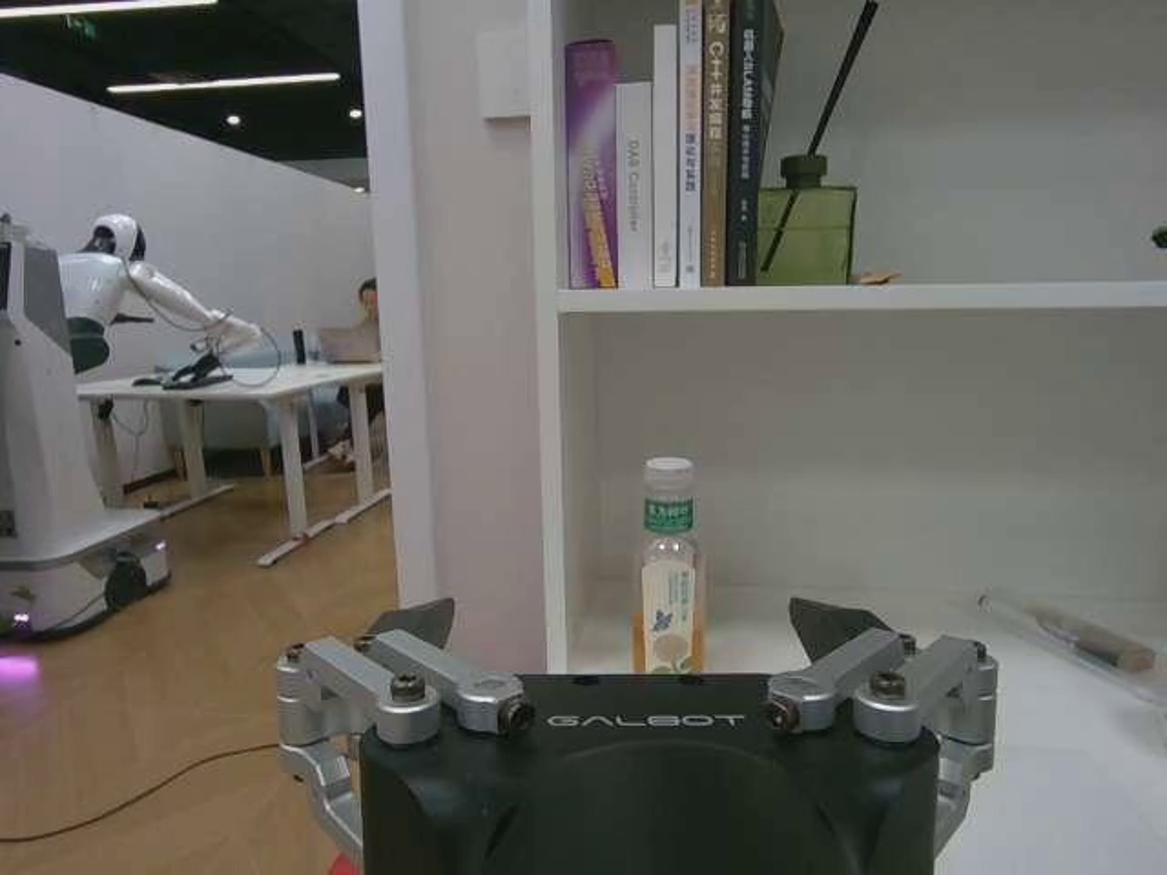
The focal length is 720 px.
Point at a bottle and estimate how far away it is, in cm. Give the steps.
Pixel: (670, 564)
Edge pixels: (637, 566), (702, 566)
Size in the image = 702 - 637 = 65 px
Physical size ≈ 5.4 cm
Depth = focal length * physical size / size in the image = 720 * 5.4 / 65 = 59.8 cm
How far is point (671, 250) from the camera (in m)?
0.614
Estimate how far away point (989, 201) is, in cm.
73.9
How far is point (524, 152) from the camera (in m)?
0.803
